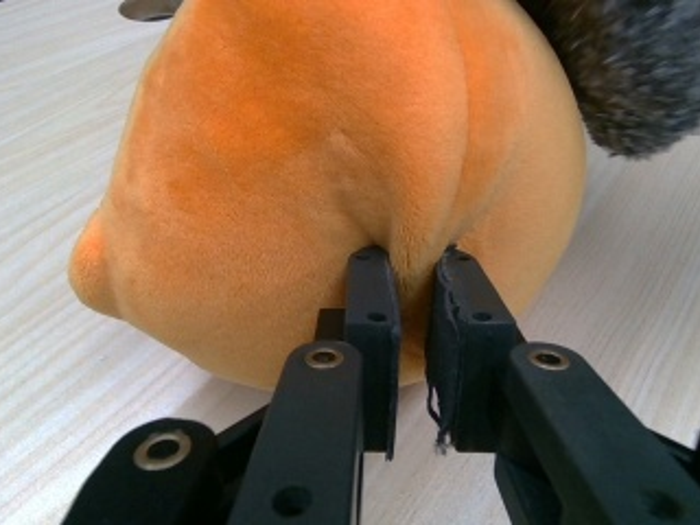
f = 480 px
[request] Estimate how far the orange plush seen at x=342, y=141 lies from point x=663, y=60 in the physical scene. Tell me briefly.
[reply] Somewhere around 9.9 cm.
[request] Distance from point x=213, y=138 to point x=602, y=92? Tell me briefly.
[reply] Looks like 11.9 cm.
[request] What is the depth value of point x=333, y=313? Tell me briefly.
[reply] Looks like 9.3 cm.
[request] For this image, determine the depth of the orange plush seen at x=342, y=141. Tell me briefly.
[reply] Estimated at 10.9 cm.
[request] Can you tell how far point x=410, y=112 is from the camera? Tell me briefly.
[reply] 10.4 cm or so.
[request] Is point x=213, y=138 in front of point x=602, y=92, as seen from the camera? Answer yes or no.
[reply] yes
[request] What's the depth to point x=663, y=60? Tell me briefly.
[reply] 13.2 cm.
[request] Order point x=60, y=215 and point x=316, y=410 by distance to the camera: which is closest? Answer in a sentence.
[reply] I'd say point x=316, y=410.
